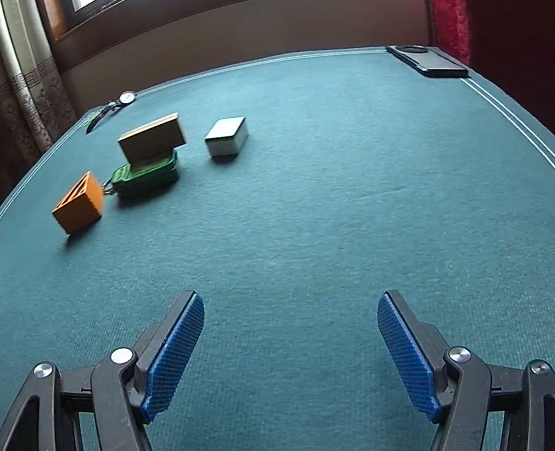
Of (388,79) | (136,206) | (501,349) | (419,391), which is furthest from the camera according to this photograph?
(388,79)

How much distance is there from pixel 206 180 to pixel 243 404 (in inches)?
7.02

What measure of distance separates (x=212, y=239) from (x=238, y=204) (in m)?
0.035

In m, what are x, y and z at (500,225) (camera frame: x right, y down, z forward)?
(0.141, 0.002, 0.153)

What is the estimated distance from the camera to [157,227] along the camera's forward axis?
0.705 feet

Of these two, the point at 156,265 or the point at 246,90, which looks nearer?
the point at 156,265

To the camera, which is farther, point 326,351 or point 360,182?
point 360,182

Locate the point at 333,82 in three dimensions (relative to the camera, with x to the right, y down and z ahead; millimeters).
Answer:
(72, -185, 353)

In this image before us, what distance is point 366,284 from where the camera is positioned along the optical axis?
0.492ft

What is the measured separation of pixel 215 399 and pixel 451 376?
103 mm

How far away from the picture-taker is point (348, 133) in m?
0.256

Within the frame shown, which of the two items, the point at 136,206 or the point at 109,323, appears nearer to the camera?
the point at 109,323

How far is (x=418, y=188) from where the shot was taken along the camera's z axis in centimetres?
19.2

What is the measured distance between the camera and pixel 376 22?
0.552m

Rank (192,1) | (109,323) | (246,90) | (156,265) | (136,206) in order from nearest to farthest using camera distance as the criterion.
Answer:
(109,323)
(156,265)
(136,206)
(246,90)
(192,1)

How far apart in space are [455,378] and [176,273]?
16.2 centimetres

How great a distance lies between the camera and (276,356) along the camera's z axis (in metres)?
0.133

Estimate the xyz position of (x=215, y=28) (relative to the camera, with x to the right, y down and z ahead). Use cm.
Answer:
(-15.6, -47.3, 60.1)

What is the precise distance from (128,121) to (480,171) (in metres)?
0.465

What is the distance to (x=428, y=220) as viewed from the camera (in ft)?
0.559

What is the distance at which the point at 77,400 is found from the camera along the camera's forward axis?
0.199 feet

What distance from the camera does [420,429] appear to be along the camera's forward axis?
9.4 centimetres

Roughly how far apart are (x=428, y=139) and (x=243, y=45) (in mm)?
579
